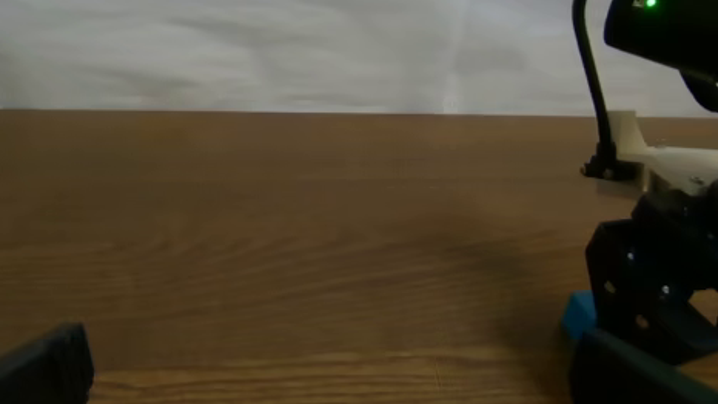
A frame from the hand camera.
[request] What's the depth of point x=130, y=141 in this frame in cm? Number only.
[reply] 52.3
[request] How much farther from the camera is point x=253, y=272 than point x=179, y=370 in cm? Number only.
[reply] 7.9
[request] please estimate depth for point x=610, y=178
In cm, please. Number only.
[reply] 31.1
[request] Could you estimate how far point x=689, y=389 is from the camera in cm? Number only.
[reply] 7.5
[request] Check whether the distance from the camera to point x=265, y=139 exceeds 30 centimetres. Reply YES or NO.
[reply] YES
[request] Guess how far point x=520, y=195 is from the lens. In cm, please. Number only.
[reply] 51.2
[request] How long would a straight line from point x=610, y=178 to point x=179, y=370 be in cm? Number only.
[reply] 28.2
[request] Give an estimate of the distance between point x=265, y=139 and point x=689, y=389. In cm, please. Number only.
[reply] 51.7
